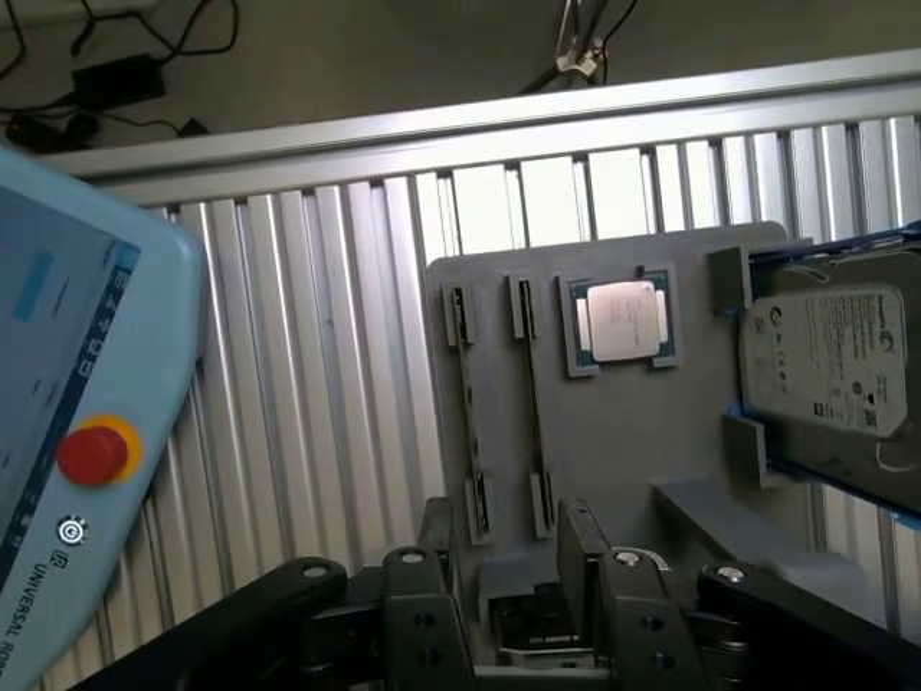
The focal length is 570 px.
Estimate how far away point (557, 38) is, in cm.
113.9
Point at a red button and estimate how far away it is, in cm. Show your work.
Location: (94, 452)
Edges: (92, 428), (92, 485)
Apparent size = 485 - 428 = 57 px
True size ~ 2.9 cm
Depth = focal length * true size / apparent size = 570 * 2.9 / 57 = 29.0 cm
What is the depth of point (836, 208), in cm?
32.9
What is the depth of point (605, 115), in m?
0.329
